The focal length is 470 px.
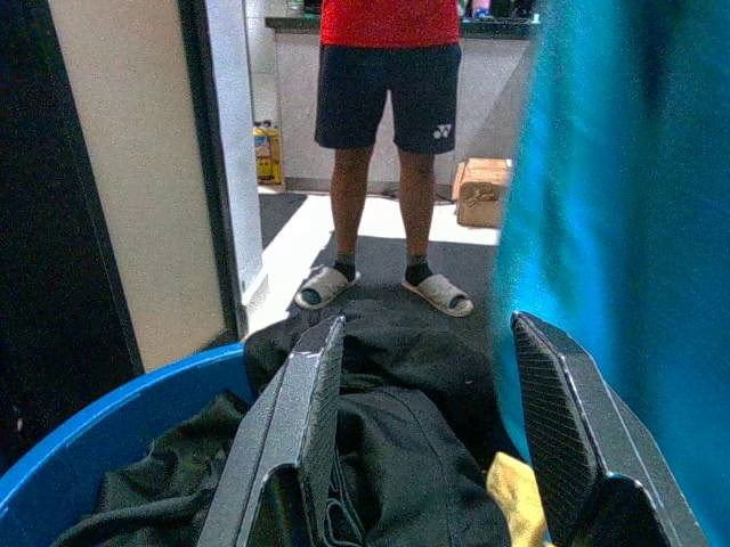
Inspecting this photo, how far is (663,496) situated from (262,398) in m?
0.062

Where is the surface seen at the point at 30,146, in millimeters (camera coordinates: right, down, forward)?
(-207, -80, 285)

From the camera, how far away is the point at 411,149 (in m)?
1.257

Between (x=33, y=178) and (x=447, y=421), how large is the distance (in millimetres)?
302

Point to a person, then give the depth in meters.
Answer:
(383, 92), 1.202 meters

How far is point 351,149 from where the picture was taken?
4.148 ft

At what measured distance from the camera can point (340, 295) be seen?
1463mm

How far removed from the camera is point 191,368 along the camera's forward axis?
12.87 inches

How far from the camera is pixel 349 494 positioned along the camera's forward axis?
0.824 feet

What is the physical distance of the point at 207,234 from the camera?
1.073 meters

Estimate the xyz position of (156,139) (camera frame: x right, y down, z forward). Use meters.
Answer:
(-0.401, -0.259, 0.882)

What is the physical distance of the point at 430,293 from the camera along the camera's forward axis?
1.414 metres

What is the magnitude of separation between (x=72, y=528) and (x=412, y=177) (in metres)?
1.197

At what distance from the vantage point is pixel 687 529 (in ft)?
0.200

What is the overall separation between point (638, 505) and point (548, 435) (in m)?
0.022

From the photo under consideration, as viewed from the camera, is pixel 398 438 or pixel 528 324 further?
pixel 398 438

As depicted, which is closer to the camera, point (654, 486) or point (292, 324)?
point (654, 486)

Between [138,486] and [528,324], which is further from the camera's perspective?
[138,486]
